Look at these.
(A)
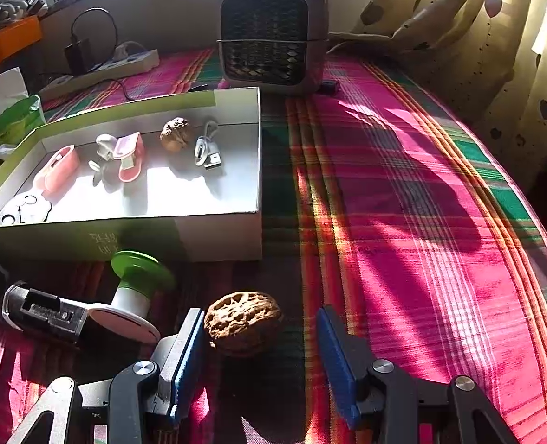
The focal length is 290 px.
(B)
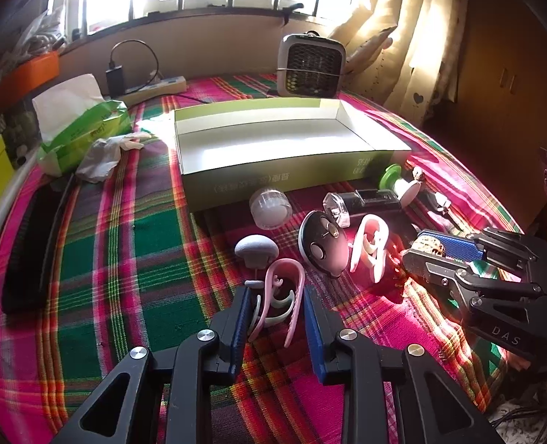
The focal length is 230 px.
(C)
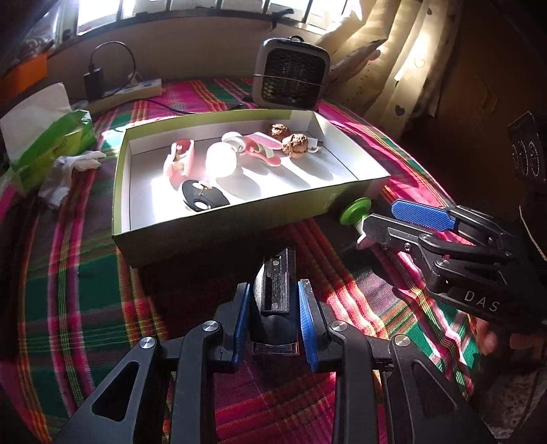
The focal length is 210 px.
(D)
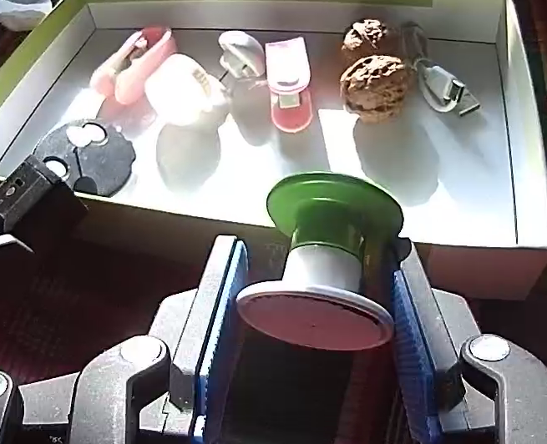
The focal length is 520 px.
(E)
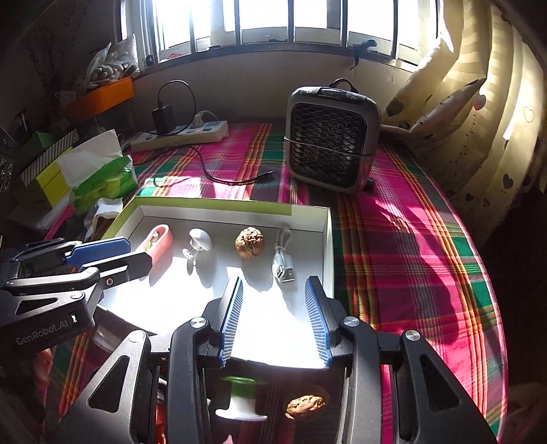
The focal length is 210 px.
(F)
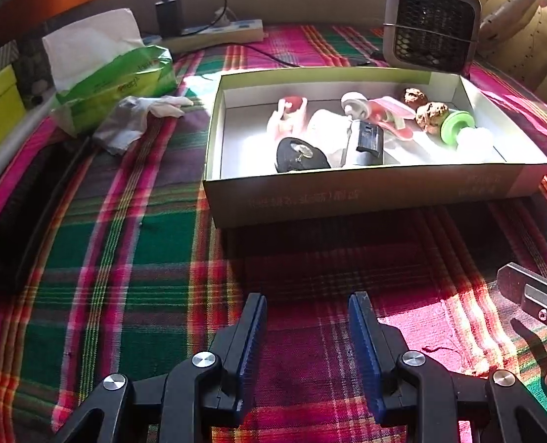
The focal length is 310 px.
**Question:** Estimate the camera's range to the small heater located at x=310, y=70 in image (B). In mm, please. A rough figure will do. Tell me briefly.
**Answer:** I'd estimate 321 mm.

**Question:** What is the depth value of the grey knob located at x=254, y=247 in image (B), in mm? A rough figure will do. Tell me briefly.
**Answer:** 125 mm.

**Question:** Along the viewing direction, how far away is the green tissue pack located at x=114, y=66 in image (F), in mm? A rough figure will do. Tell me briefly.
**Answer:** 267 mm or so.

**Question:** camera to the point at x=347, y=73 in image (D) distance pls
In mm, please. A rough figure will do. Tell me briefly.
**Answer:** Maybe 203 mm.

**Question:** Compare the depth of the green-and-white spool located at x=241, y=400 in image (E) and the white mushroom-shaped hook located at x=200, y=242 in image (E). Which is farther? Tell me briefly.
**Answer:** My answer is the white mushroom-shaped hook.

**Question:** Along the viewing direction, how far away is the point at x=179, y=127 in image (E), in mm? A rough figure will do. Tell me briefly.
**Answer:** The point at x=179, y=127 in image (E) sits about 447 mm away.

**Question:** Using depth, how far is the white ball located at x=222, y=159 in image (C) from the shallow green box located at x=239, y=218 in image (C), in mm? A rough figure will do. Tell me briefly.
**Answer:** Roughly 73 mm in a straight line.

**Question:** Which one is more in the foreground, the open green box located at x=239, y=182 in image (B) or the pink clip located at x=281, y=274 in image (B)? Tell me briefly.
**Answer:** The nearer one is the pink clip.

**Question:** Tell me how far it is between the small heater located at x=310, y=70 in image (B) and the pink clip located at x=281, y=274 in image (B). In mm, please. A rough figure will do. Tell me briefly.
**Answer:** roughly 356 mm

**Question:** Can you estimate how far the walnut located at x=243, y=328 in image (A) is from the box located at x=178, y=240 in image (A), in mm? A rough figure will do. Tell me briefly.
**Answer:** That's roughly 55 mm.

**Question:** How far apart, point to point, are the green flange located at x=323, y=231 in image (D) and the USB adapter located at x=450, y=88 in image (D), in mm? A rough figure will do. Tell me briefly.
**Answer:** About 125 mm.

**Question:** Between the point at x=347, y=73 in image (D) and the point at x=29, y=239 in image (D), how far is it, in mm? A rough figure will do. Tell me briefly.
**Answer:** Looks like 138 mm.

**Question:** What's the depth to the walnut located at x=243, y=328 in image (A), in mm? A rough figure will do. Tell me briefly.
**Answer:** The depth is 98 mm.

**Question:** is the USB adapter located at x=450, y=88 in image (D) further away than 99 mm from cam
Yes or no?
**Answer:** yes

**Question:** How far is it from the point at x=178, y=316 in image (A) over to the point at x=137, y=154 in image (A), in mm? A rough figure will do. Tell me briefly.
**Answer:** Roughly 127 mm.

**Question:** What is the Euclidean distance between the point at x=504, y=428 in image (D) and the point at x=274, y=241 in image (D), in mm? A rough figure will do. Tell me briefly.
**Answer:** Approximately 100 mm.

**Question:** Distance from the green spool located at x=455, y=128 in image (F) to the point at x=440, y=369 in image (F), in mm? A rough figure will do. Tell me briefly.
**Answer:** Looks like 200 mm.

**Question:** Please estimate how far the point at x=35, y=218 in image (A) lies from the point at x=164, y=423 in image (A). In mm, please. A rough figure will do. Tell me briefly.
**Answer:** roughly 179 mm

